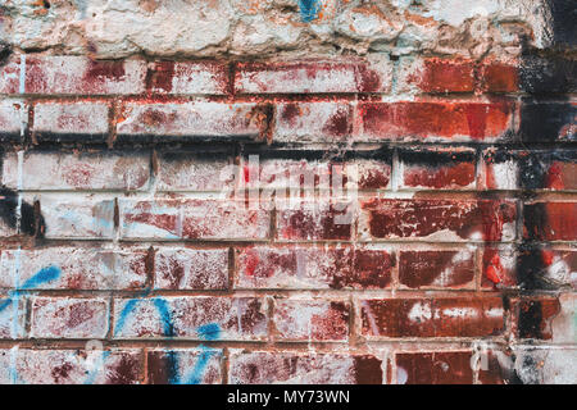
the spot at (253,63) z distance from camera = 0.860 metres.
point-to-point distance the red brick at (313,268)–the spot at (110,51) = 0.475 metres.
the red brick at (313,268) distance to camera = 0.864 metres.
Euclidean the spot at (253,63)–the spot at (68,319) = 0.511 metres.
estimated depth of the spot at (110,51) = 0.857 metres.
